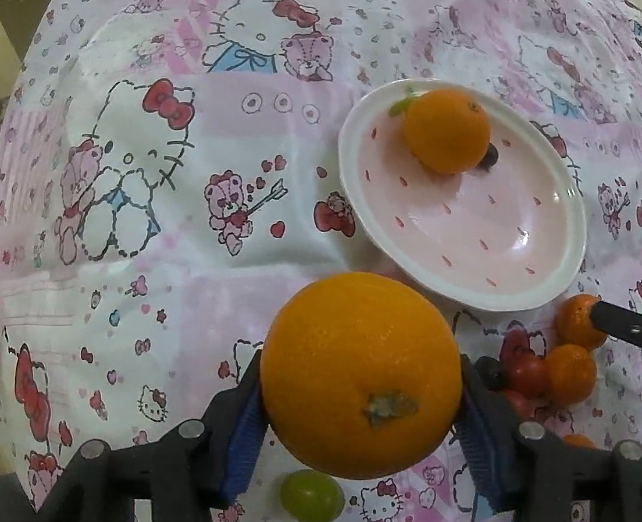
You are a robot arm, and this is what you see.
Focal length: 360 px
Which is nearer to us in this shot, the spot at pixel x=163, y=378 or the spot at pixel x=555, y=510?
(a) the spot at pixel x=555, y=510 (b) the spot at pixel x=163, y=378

(a)

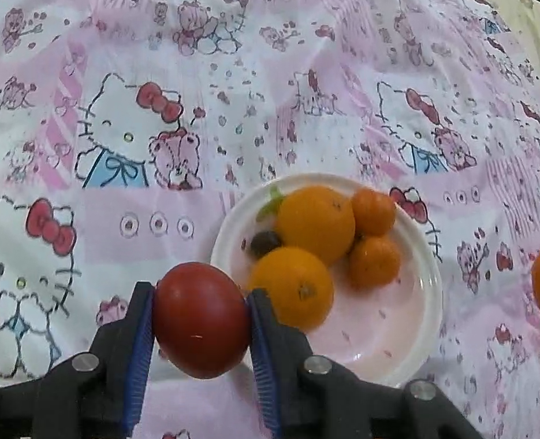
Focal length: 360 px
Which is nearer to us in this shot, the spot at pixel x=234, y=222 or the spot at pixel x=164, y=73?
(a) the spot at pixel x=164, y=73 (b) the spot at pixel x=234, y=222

(b)

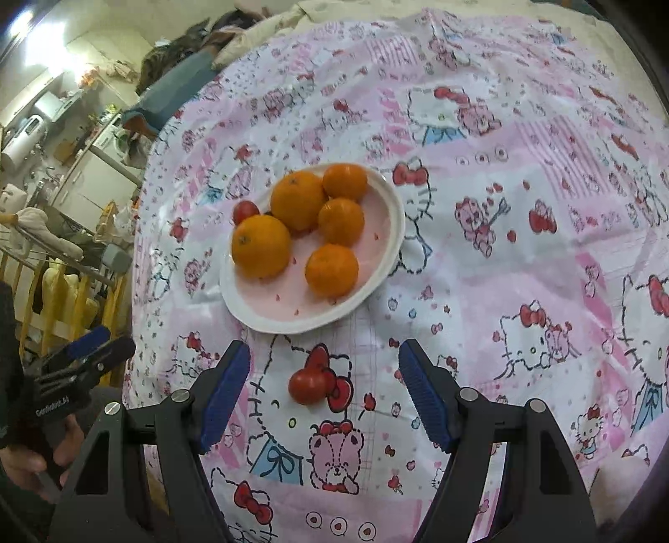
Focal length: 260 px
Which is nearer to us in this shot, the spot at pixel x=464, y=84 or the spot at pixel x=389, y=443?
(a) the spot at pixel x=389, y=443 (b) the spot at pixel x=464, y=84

(a)

